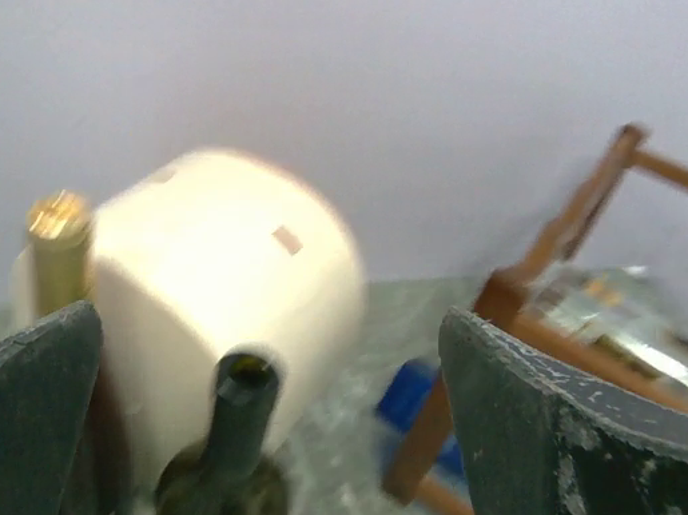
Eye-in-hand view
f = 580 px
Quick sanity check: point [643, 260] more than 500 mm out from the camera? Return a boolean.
true
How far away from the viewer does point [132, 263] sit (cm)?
34.0 cm
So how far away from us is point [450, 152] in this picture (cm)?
70.9 cm
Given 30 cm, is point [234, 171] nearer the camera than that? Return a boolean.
false
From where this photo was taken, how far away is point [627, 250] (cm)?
97.2 cm
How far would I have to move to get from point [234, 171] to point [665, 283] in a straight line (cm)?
81.0 cm
